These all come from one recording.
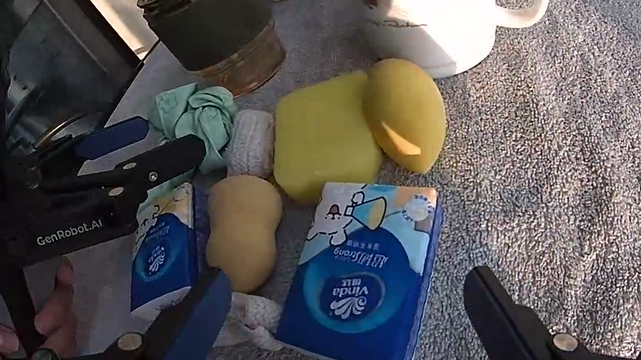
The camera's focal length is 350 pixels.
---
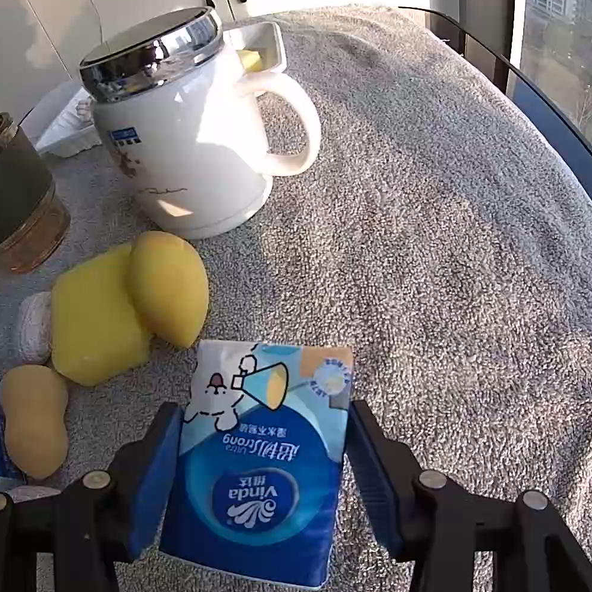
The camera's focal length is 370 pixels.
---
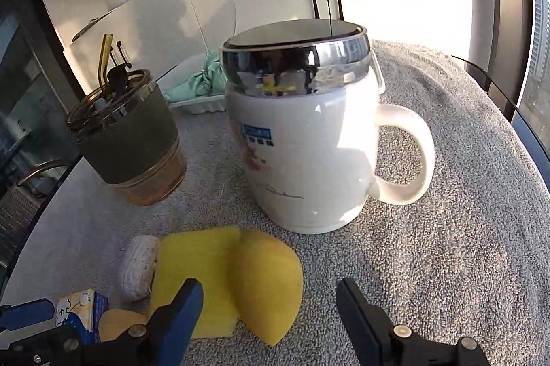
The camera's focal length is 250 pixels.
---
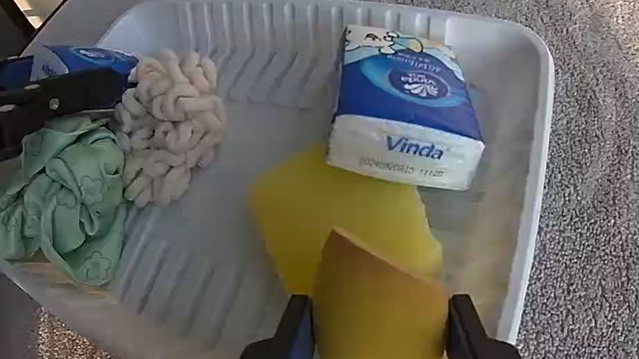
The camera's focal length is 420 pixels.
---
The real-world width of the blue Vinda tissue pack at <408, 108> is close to 5.1 centimetres.
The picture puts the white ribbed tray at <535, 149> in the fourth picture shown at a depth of 15.1 centimetres.
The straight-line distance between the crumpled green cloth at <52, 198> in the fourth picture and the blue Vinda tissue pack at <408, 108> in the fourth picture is 15.5 centimetres.
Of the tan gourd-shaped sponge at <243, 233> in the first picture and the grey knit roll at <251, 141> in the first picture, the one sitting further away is the grey knit roll.
